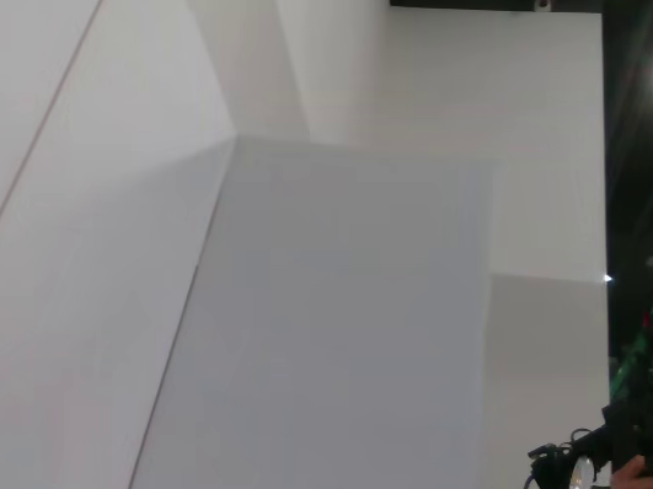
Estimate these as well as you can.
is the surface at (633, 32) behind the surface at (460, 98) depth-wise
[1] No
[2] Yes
2
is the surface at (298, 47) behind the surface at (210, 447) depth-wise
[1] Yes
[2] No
1
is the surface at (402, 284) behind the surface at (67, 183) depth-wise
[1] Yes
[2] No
1
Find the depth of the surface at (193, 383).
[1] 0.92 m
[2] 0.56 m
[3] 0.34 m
1
